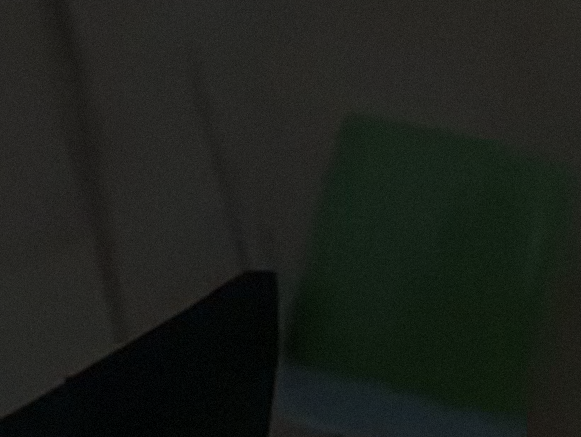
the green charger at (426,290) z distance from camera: 10.2 cm
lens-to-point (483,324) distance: 10.1 cm
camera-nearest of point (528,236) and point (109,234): point (528,236)
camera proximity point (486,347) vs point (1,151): point (486,347)
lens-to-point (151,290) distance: 14.5 cm
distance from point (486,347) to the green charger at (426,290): 0.9 cm
